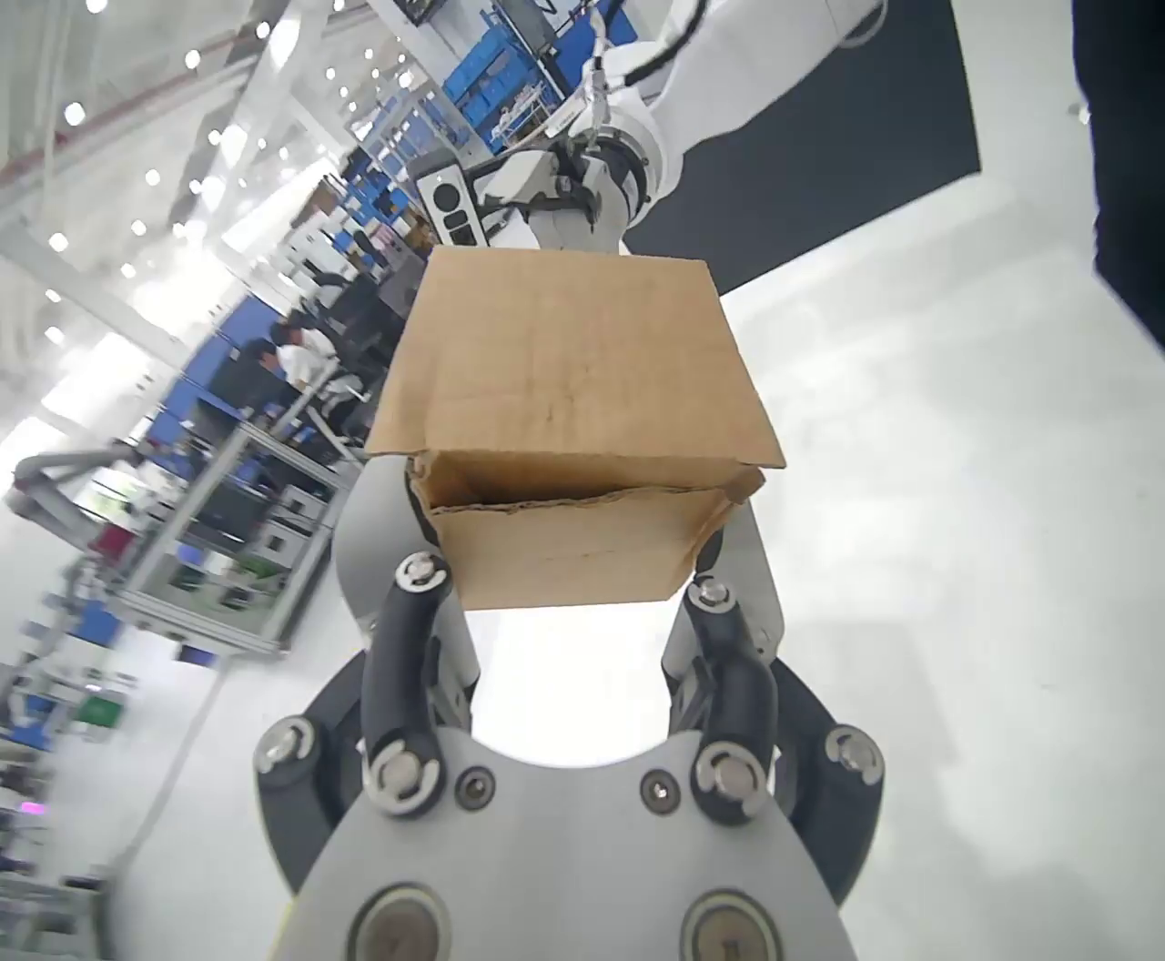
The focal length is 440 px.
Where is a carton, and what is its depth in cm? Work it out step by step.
Pixel: (563, 381)
Edge pixels: (372, 426), (776, 437)
Span in pixels = sqrt((776 - 372)^2 + (437 - 426)^2) = 404 px
Actual span: about 8.5 cm
Depth = focal length * actual span / span in pixels = 440 * 8.5 / 404 = 9.3 cm
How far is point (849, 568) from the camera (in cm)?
31.7
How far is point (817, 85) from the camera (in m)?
0.756
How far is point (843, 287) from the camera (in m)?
0.459
